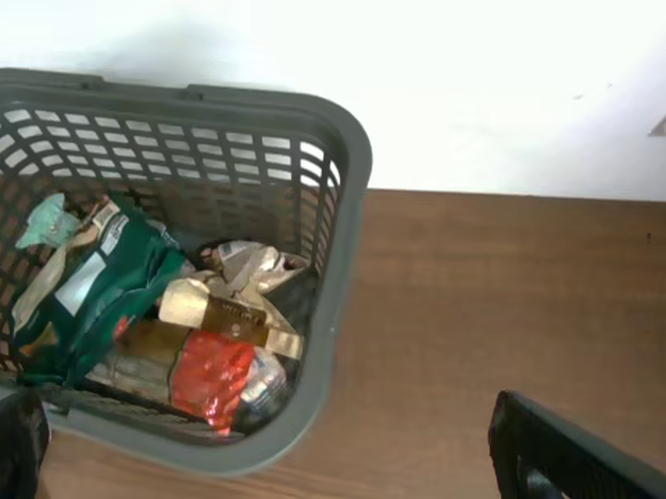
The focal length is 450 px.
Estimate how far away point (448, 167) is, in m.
0.609
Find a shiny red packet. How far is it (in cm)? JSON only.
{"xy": [210, 374], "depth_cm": 44.9}
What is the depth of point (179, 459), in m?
0.268
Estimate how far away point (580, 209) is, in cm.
61.9
